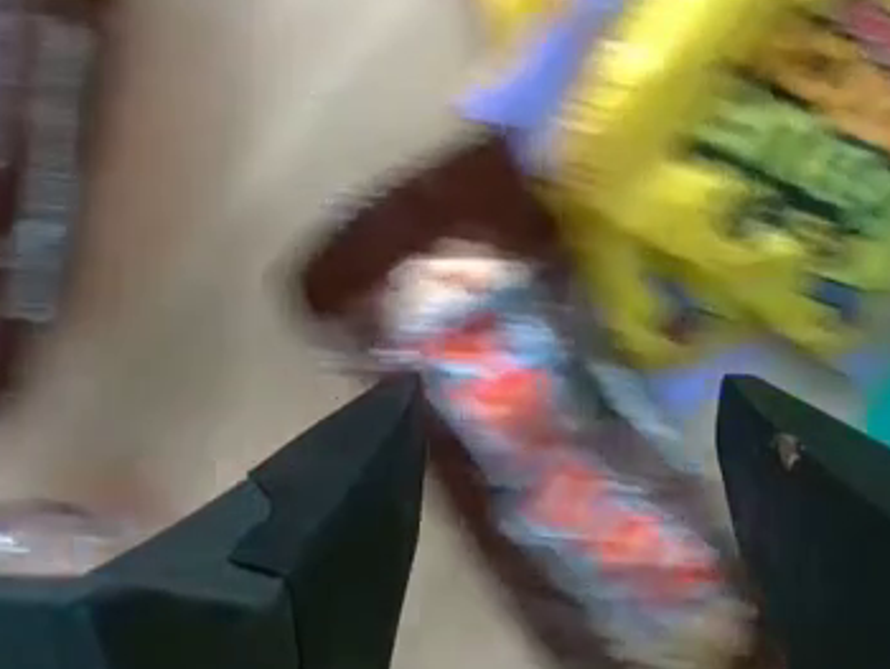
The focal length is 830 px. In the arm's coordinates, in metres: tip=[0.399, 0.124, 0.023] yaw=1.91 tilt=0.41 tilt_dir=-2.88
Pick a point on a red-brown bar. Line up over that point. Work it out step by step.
Red-brown bar: at (565, 502)
Going straight down, the gripper lands at: (577, 412)
Error right in the picture ≈ -0.002 m
Error up in the picture ≈ -0.012 m
Picture right, in the arm's axes = (cos(yaw), sin(yaw)) = (cos(1.91), sin(1.91)) = (-0.333, 0.943)
Picture up, in the arm's axes = (-sin(yaw), cos(yaw)) = (-0.943, -0.333)
Move = error right × picture right + error up × picture up = -0.002 × (-0.333, 0.943) + (-0.012) × (-0.943, -0.333) = (0.012, 0.002) m
New position = tip + move = (0.399, 0.124) + (0.012, 0.002) = (0.411, 0.126) m
Length of the move = √(0.012² + 0.002²) = 0.012 m
Lined up to begin with (within 0.02 m)? 0.012 < 0.02, so yes
